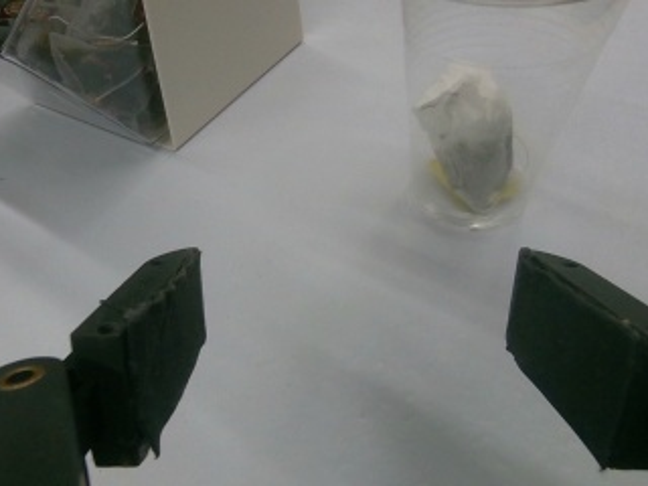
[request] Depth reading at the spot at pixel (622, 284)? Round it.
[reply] 16 cm
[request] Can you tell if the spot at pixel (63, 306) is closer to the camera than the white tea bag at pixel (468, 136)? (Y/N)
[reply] N
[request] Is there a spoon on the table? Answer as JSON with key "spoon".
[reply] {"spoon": false}
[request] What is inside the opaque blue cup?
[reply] The cup is clear rather than opaque blue, and it holds what looks like a tea bag.
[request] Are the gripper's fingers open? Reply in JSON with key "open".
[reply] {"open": true}
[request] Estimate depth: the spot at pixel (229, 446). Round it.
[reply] 14 cm
